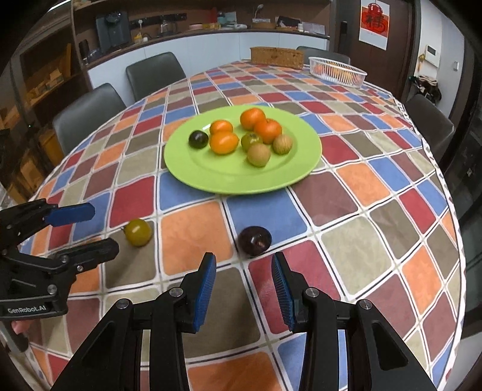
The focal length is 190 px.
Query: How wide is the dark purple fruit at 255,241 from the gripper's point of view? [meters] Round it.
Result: I'd estimate 0.03 m.
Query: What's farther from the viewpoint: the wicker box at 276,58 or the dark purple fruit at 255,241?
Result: The wicker box lies farther out.
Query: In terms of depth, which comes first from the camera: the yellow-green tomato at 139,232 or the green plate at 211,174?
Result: The yellow-green tomato is closer.
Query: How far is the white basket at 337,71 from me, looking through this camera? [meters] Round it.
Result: 0.51 m.
